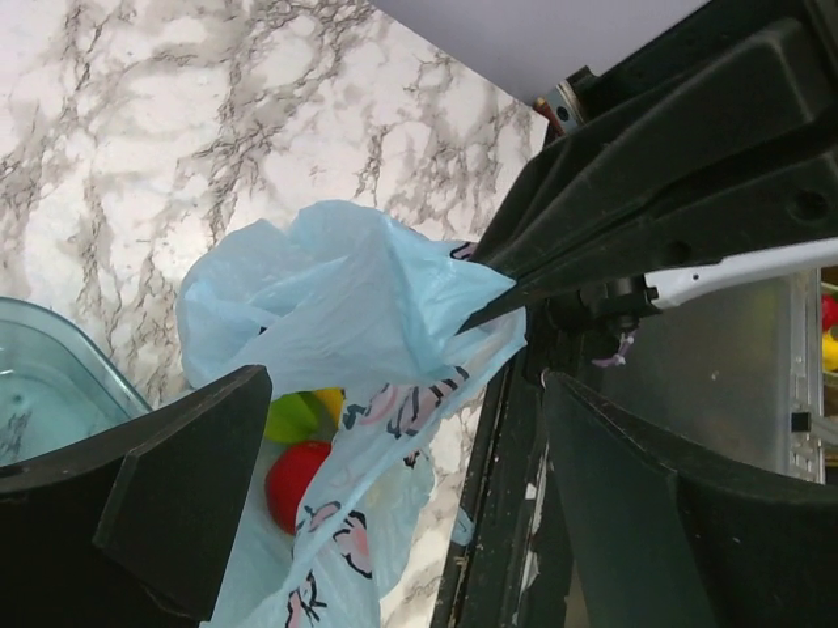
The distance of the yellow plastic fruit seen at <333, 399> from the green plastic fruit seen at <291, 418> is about 1.6 inches.
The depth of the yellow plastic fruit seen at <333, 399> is 17.5 inches.
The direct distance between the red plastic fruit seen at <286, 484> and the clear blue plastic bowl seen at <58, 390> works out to 7.5 inches.
